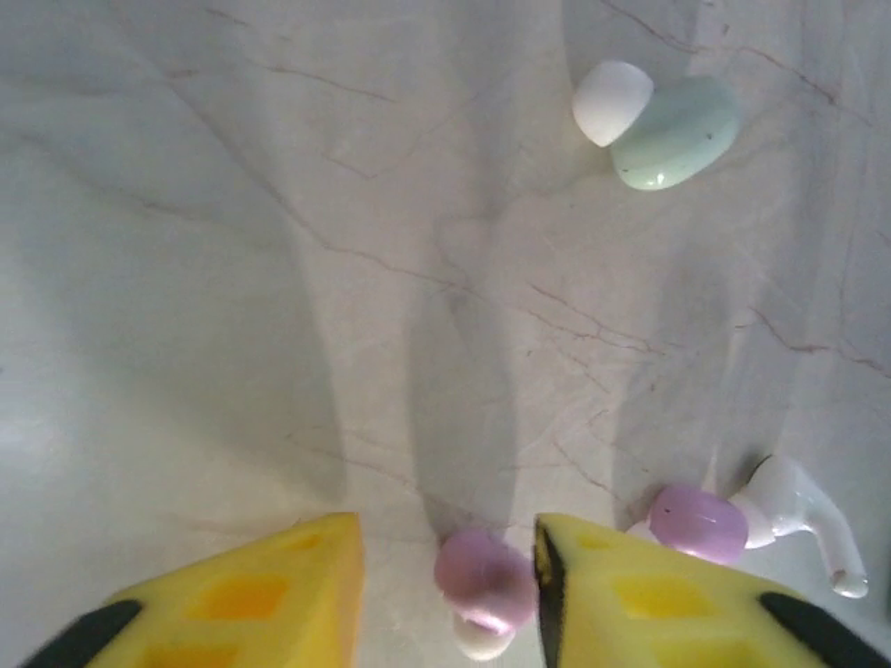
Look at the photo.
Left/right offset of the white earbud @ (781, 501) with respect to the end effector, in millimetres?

right by 74 millimetres

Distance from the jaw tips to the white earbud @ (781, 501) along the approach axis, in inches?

about 0.9 inches

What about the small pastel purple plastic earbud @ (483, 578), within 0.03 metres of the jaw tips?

yes

